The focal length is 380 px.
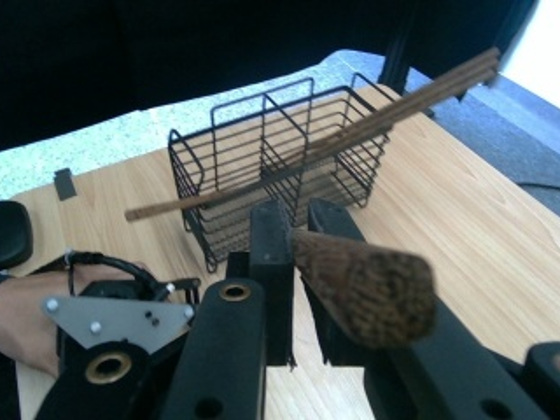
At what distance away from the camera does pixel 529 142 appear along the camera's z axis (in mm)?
1596

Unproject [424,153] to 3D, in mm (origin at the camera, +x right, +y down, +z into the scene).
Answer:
(203, -80, 547)

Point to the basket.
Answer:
[277, 165]

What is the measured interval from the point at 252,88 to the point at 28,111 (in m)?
0.866

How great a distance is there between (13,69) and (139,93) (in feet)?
1.166

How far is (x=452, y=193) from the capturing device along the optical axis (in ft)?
1.631

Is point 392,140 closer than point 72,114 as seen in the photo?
Yes

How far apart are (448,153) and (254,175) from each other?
27.9 cm

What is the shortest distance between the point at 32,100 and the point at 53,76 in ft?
0.324

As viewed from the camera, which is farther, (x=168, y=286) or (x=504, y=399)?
(x=168, y=286)

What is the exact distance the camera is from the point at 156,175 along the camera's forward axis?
49.5cm

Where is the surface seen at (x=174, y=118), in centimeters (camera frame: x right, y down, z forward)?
(-44.4, -38.5, 157.0)

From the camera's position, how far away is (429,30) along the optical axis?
4.629 feet

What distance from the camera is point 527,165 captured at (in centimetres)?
150.0

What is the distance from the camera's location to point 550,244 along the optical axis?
0.450m

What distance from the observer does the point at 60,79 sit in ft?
3.534

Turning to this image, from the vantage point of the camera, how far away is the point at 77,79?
1.105m

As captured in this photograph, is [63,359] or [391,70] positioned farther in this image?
[391,70]
